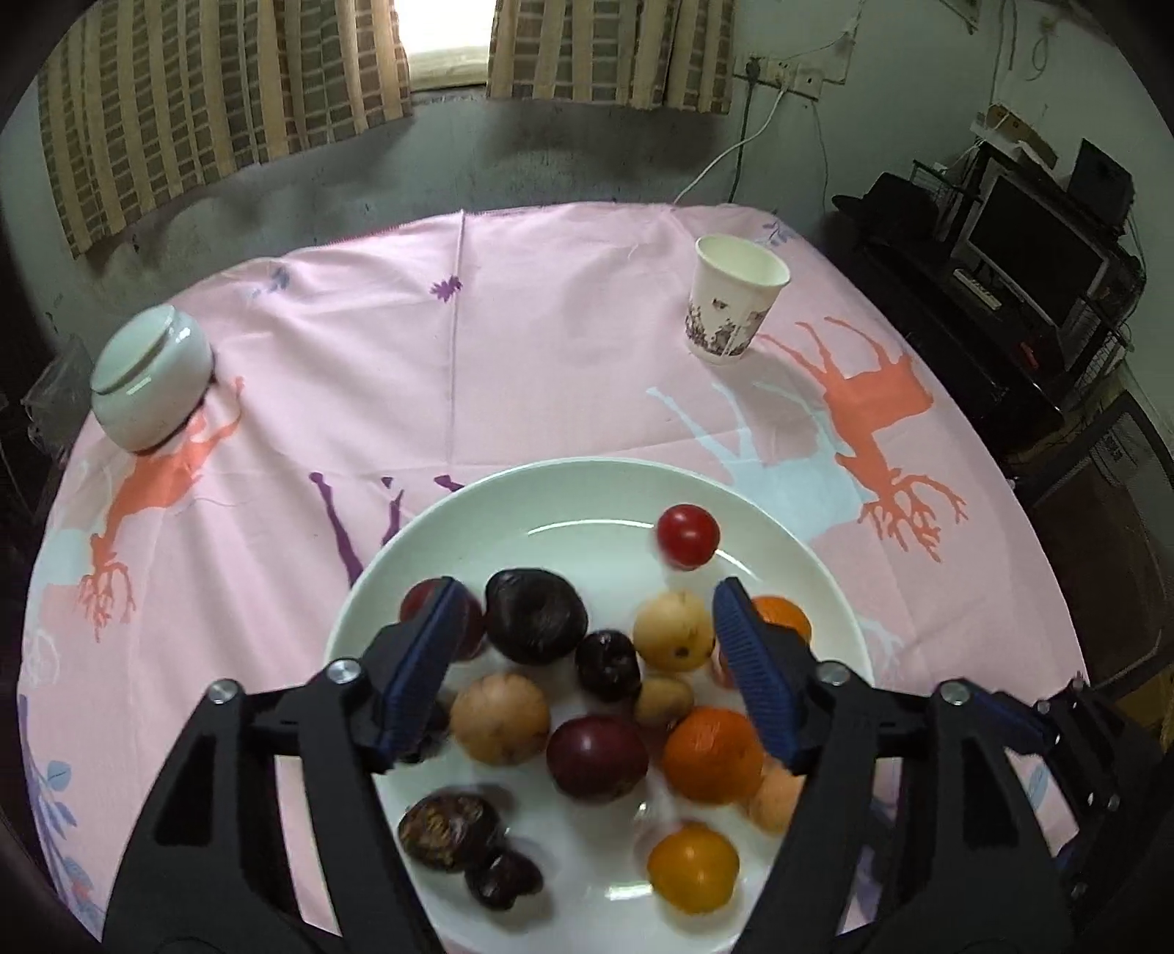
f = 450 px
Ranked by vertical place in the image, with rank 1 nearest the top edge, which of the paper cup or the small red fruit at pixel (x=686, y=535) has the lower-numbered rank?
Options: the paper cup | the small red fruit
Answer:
the paper cup
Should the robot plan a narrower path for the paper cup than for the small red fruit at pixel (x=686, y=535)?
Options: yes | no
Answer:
no
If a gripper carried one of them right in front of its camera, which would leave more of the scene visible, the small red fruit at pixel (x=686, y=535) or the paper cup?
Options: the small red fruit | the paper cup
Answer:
the small red fruit
